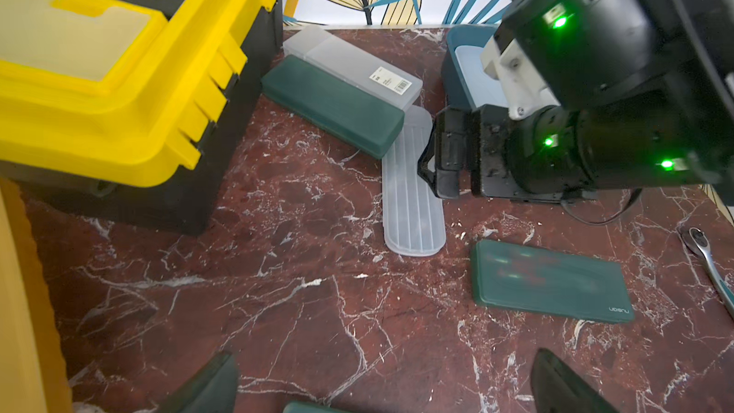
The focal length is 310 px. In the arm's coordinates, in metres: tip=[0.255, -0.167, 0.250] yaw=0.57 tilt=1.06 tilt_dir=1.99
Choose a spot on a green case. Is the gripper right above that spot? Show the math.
Green case: pixel (329, 102)
Spot straight below the gripper: (319, 388)
Error right in the image ≈ -0.022 m (measured parallel to the ground, though from here the point appears right of the landing spot)
Error up in the image ≈ 0.307 m
Image right, in the arm's axes = (cos(yaw), sin(yaw)) = (cos(0.57), sin(0.57)) = (0.842, 0.540)
Image up, in the arm's axes = (-sin(yaw), cos(yaw)) = (-0.540, 0.842)
Move = error right · image right + error up · image up = -0.022 · (0.842, 0.540) + 0.307 · (-0.540, 0.842) = (-0.184, 0.247) m
Target = tip + move = (0.255, -0.167) + (-0.184, 0.247) = (0.071, 0.080) m
Distance to move = √((-0.184)² + 0.247²) = 0.308 m
Lined up (within 0.02 m)? 0.308 ≥ 0.02, so no
